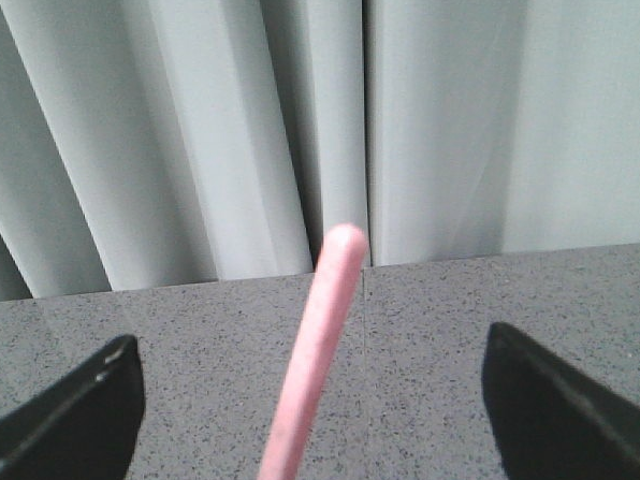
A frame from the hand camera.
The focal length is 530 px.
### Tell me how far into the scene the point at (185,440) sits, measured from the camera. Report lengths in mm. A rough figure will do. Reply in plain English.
Maybe 336 mm.

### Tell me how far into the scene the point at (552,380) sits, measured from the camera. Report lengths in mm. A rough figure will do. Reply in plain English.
Maybe 90 mm.

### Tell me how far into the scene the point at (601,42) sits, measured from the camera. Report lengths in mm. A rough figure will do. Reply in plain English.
Maybe 384 mm.

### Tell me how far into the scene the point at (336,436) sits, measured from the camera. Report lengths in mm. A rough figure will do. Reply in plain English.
Maybe 324 mm.

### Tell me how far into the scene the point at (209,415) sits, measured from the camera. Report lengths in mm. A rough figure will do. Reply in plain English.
Maybe 350 mm.

